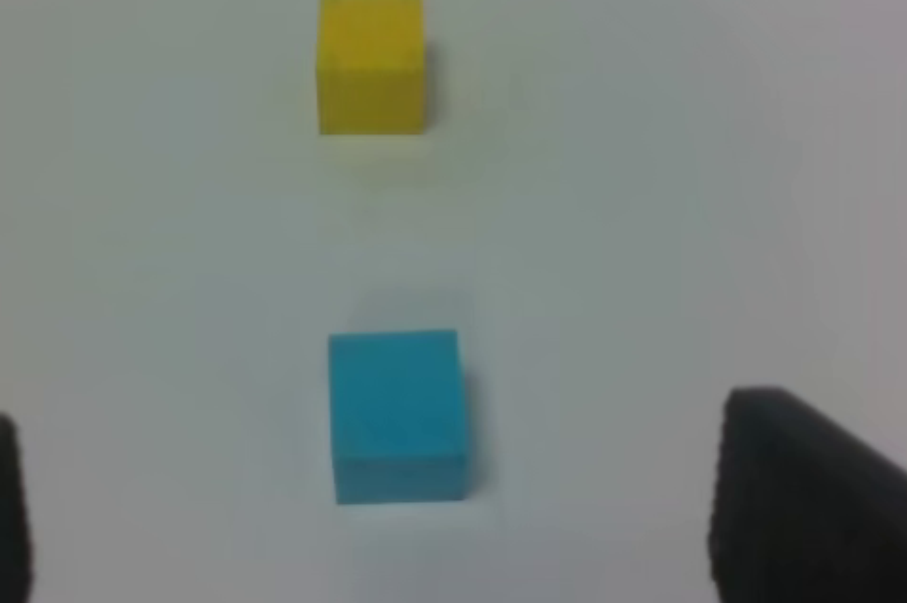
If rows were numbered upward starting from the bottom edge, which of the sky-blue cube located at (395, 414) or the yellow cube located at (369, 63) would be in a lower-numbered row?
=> the sky-blue cube
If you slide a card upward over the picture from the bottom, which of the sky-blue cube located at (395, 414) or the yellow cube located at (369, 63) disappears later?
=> the yellow cube
